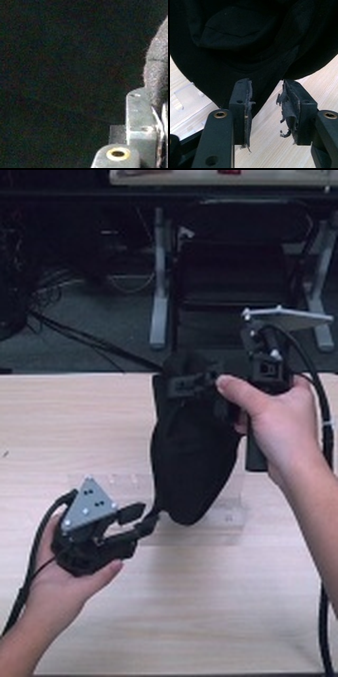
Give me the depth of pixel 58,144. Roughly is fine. 1.3 meters
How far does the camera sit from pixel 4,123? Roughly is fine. 1.2 meters
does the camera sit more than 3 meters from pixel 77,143 No
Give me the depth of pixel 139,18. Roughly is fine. 1.3 meters
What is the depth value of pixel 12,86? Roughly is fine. 1.2 meters
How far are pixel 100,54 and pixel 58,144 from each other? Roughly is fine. 0.5 meters
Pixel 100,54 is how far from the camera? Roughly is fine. 1.2 meters
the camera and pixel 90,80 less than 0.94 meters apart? No
